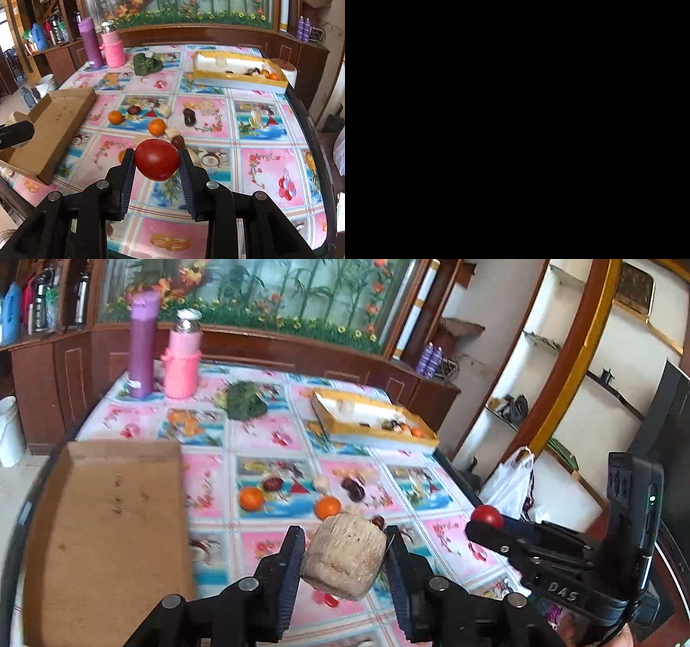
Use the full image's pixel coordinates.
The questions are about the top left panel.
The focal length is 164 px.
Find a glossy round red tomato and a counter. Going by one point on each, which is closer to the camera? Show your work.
Glossy round red tomato: at (156, 159), depth ≈ 10.2 cm
Counter: at (258, 166), depth ≈ 24.0 cm
Compare the depths: 10.2 < 24.0
Answer: glossy round red tomato
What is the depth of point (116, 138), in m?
0.34
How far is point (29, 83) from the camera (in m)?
2.04
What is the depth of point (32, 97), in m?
1.93
